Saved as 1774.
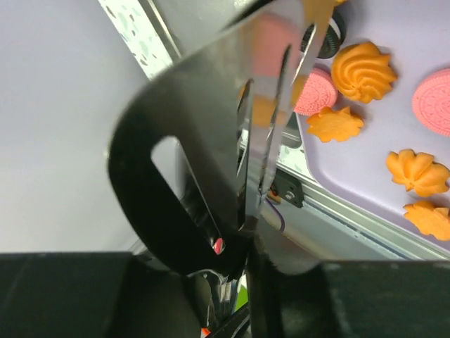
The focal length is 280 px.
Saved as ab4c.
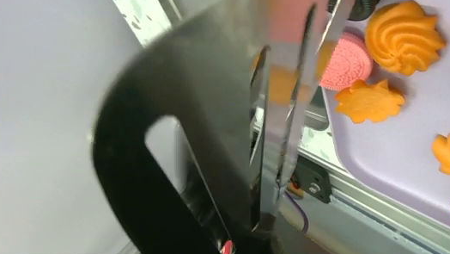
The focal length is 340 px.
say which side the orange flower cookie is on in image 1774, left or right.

Right

